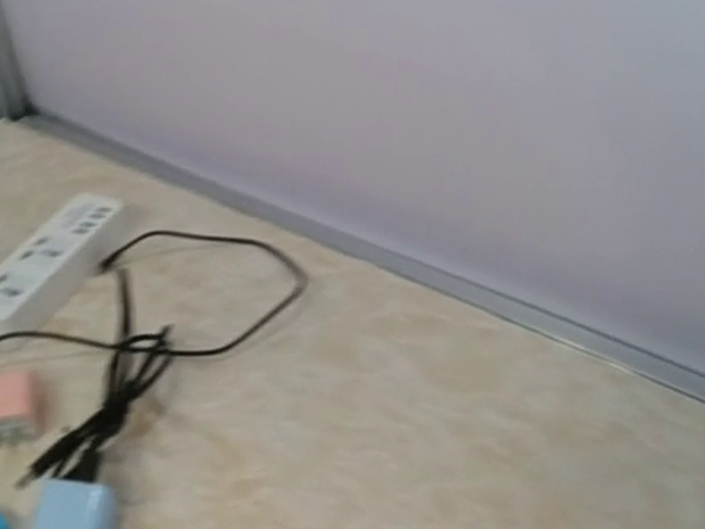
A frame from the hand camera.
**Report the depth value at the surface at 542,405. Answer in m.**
0.512 meters

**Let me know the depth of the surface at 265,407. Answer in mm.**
516 millimeters

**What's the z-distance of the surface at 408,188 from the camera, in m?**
0.614 meters

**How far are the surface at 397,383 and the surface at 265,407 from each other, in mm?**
88 millimeters

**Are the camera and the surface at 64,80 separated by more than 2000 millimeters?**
nope

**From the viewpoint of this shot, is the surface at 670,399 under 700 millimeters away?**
yep

